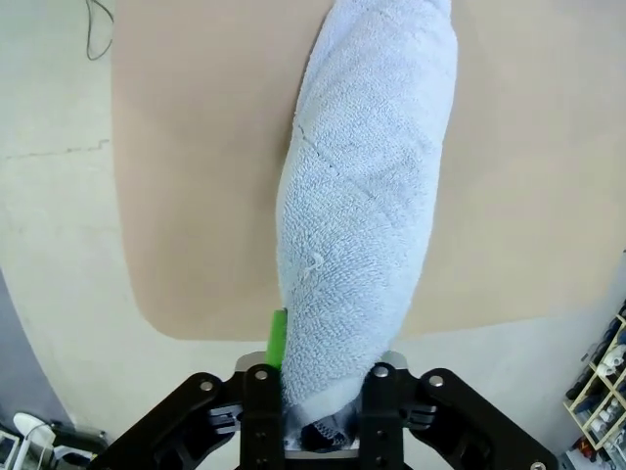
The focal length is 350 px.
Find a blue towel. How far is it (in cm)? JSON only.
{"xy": [367, 216], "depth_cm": 12.9}
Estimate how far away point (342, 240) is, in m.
0.126
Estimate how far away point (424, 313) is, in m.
0.336
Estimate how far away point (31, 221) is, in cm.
106.3
